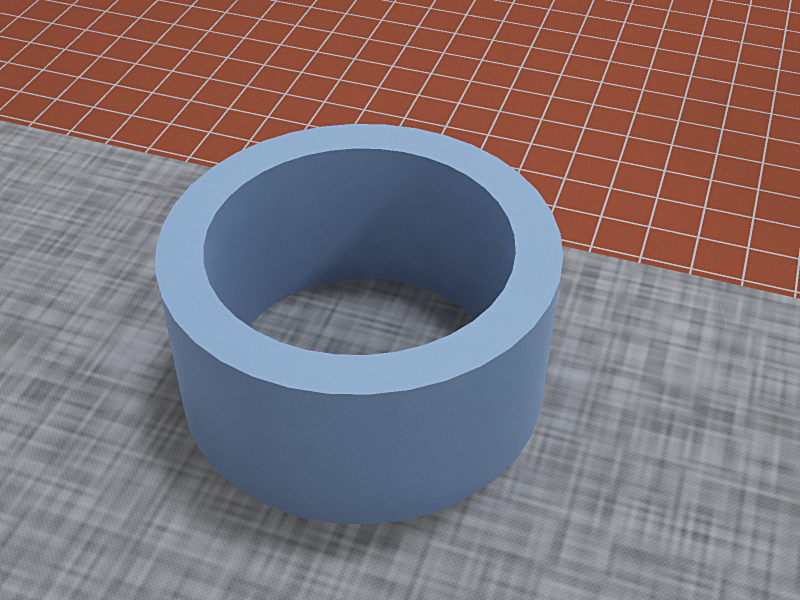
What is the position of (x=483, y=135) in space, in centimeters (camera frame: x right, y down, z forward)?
(10.9, -21.5, 140.8)

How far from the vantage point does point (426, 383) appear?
230 millimetres

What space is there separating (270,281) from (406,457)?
0.09m

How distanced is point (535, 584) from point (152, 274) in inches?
5.88

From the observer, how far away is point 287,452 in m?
0.25

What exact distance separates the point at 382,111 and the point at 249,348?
1.24 m

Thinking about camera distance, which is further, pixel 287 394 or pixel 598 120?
pixel 598 120

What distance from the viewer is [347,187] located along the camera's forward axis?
0.30m

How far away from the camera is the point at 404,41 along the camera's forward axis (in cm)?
157.4

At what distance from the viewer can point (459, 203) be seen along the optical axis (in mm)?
290

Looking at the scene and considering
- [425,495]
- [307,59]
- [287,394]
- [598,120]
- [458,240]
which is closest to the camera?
[287,394]

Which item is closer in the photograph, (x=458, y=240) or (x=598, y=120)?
(x=458, y=240)

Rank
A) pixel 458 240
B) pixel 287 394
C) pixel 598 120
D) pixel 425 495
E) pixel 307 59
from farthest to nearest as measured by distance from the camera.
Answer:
pixel 307 59 → pixel 598 120 → pixel 458 240 → pixel 425 495 → pixel 287 394

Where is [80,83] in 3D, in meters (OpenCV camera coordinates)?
(-0.442, -0.300, 1.491)

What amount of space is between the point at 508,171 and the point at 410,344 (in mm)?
57

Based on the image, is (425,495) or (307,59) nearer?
(425,495)

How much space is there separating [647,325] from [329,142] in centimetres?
10.5

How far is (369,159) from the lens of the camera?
29.3 cm

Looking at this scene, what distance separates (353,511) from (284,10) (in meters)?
1.47

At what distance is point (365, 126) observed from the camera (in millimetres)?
298

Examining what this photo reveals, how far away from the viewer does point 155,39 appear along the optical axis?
1575 millimetres

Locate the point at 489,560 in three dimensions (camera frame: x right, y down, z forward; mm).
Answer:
(21, 61, 254)

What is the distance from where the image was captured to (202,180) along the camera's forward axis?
280 millimetres
